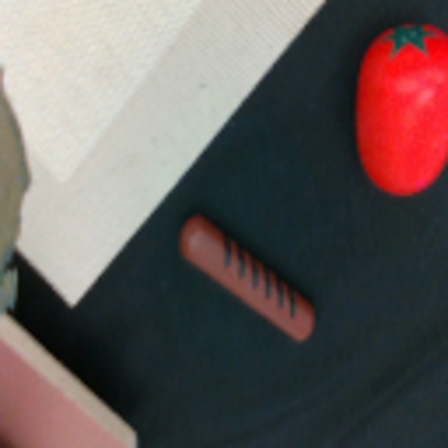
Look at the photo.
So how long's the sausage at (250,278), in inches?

4.5 in

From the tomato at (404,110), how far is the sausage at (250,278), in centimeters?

12.2 cm

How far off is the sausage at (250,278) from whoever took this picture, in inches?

11.4 in

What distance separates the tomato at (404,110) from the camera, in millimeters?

248 mm

